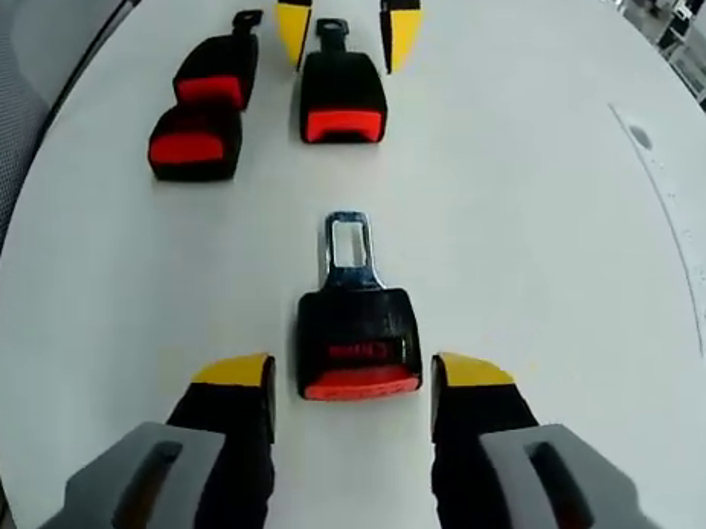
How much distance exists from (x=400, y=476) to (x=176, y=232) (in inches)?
6.65

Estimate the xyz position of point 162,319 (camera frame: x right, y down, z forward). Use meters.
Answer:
(-0.094, 0.030, 0.140)

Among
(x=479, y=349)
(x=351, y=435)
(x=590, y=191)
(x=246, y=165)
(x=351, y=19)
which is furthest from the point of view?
(x=351, y=19)

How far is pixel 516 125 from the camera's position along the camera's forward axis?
0.222 metres

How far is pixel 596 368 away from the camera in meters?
0.157

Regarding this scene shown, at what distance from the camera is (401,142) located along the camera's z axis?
197 mm

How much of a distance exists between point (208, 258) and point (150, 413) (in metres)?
0.087

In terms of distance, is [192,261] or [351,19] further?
[351,19]

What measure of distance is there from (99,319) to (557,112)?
15.45 inches

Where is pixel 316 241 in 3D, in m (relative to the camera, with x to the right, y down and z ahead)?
(-0.019, -0.012, 0.166)

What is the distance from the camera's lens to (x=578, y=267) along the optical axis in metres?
0.181

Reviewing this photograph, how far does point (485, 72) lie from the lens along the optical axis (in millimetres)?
244

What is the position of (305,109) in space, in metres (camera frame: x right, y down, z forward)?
(-0.026, -0.085, 0.161)

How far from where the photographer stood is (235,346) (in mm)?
142

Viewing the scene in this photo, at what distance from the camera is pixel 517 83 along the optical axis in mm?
247

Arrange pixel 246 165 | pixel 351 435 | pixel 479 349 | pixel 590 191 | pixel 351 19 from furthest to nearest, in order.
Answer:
pixel 351 19, pixel 590 191, pixel 246 165, pixel 479 349, pixel 351 435

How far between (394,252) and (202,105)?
0.140 metres

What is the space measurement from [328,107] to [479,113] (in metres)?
0.132

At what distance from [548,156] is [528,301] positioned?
0.421ft

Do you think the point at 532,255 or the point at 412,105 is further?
the point at 412,105

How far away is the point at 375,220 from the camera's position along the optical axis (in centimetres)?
17.4

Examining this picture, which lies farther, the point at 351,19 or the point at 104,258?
the point at 351,19

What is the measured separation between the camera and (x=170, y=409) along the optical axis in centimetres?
12.6
